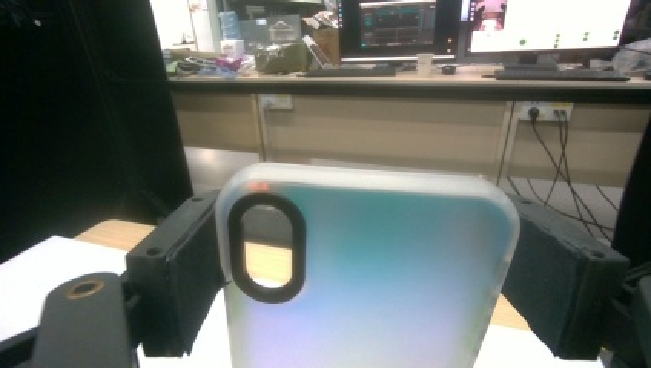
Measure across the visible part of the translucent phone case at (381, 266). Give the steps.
Physical size ≈ 6.2 cm
Edges: (223, 266), (507, 266)
Size in the image = 507 − 223 = 284 px
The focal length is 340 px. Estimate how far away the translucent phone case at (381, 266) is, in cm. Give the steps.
Distance = focal length × physical size ÷ size in the image = 340 × 6.2 ÷ 284 = 7.4 cm
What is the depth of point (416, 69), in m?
1.67
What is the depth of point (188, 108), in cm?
189.7
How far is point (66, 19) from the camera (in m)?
1.22
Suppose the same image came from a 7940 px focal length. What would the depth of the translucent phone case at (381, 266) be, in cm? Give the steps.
Distance = focal length × physical size ÷ size in the image = 7940 × 6.2 ÷ 284 = 173.3 cm
